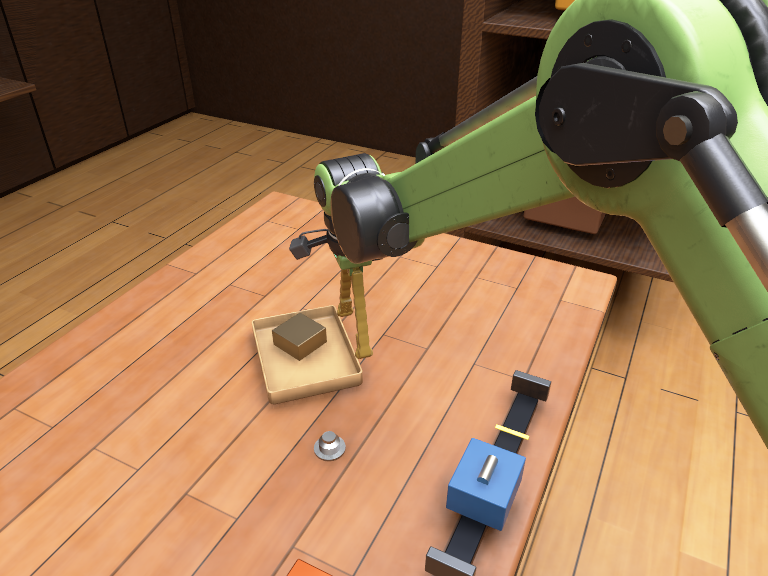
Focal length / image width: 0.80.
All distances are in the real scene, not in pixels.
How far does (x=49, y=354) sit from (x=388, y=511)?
68.9cm

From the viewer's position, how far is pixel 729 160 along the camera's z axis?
22.3cm

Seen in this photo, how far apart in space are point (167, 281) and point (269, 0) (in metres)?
2.96

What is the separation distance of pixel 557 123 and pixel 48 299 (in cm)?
273.3

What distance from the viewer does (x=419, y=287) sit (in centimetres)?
128.5

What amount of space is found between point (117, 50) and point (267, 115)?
3.181ft

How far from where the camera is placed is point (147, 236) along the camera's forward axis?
9.908 ft

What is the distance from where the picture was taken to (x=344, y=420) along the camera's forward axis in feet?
3.23

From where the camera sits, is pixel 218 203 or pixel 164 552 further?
pixel 218 203

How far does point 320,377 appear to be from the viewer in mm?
1057

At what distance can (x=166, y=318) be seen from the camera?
47.14 inches

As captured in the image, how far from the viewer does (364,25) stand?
138.20 inches

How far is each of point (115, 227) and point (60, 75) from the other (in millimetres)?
1036

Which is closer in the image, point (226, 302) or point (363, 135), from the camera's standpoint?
point (226, 302)

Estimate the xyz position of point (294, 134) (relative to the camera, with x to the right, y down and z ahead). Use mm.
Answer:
(-597, -1023, 4114)

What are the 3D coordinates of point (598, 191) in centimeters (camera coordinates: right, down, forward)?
(11.9, -5.3, 34.2)

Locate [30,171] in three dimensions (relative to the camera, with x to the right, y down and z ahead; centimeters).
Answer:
(-195.4, -64.4, 340.9)

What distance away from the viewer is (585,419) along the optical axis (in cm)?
205.3

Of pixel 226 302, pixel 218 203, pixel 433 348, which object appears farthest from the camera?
pixel 218 203

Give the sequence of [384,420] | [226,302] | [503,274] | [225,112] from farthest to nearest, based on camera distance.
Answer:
[225,112] → [503,274] → [226,302] → [384,420]

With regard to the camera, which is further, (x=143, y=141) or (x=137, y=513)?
(x=143, y=141)

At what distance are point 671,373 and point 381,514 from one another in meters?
1.74

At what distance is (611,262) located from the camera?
213.6 cm
